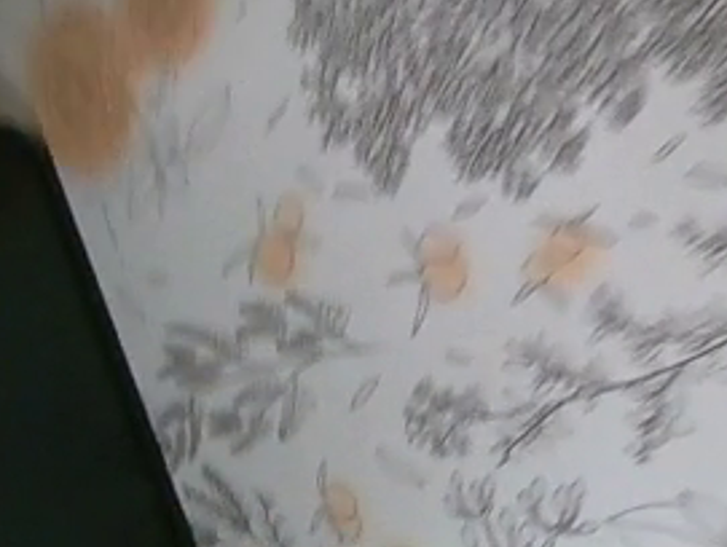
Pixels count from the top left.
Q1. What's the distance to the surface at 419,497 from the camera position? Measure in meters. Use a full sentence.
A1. From the viewpoint of this photo, the surface at 419,497 is 0.239 m away.

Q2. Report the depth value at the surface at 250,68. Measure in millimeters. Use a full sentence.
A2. From the viewpoint of this photo, the surface at 250,68 is 246 mm away.

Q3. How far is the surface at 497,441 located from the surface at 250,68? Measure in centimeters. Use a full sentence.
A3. As the crow flies, the surface at 497,441 to the surface at 250,68 is 10.2 cm.

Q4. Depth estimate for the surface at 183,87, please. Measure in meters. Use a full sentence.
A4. The camera sees the surface at 183,87 at a depth of 0.261 m.

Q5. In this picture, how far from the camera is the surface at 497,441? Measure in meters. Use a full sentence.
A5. From where the picture was taken, the surface at 497,441 is about 0.222 m away.

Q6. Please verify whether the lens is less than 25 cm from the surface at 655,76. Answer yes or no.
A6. yes

